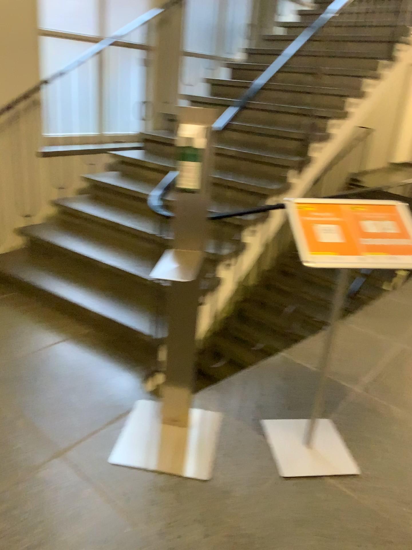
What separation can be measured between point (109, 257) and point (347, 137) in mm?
2320

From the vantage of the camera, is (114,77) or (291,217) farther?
(114,77)

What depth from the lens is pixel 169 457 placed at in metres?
1.88

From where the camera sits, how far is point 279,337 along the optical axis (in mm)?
2715

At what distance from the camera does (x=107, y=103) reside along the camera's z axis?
394 cm

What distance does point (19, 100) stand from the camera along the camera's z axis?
3484mm

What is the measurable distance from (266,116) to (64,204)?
1.90 m

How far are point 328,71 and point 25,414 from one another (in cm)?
366

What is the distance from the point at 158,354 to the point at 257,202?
5.14ft

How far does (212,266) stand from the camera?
233cm

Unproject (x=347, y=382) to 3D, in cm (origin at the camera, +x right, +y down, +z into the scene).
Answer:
(77, 61, 246)

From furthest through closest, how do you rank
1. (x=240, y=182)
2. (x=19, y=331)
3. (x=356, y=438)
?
(x=240, y=182) → (x=19, y=331) → (x=356, y=438)

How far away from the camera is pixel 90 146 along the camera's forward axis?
391 cm

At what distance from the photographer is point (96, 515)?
1579 millimetres

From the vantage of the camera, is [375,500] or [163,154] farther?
[163,154]

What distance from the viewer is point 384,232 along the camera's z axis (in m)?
1.62

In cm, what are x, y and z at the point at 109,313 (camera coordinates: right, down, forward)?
(-55, 26, 261)

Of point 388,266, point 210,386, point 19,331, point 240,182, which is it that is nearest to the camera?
point 388,266

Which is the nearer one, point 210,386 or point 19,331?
point 210,386

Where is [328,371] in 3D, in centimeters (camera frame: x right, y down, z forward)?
(69, 57, 254)

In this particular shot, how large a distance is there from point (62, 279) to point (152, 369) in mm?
1088

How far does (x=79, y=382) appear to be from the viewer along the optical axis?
2268 mm

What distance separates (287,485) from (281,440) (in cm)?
23
